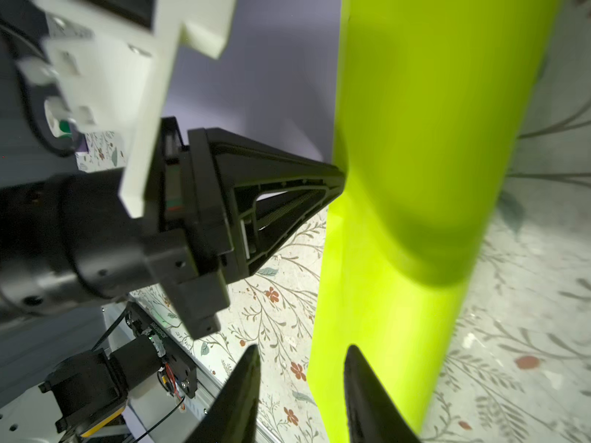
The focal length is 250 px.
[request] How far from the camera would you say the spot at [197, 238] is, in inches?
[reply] 3.8 inches, roughly.
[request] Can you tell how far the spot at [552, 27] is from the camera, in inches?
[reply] Estimated at 3.6 inches.
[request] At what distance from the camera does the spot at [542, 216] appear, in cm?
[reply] Roughly 10.8 centimetres from the viewpoint.
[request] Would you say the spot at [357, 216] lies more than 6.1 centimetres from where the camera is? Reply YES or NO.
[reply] YES
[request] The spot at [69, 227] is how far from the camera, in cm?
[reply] 10.4 centimetres, roughly.
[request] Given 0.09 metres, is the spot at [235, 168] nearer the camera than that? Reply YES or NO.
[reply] NO
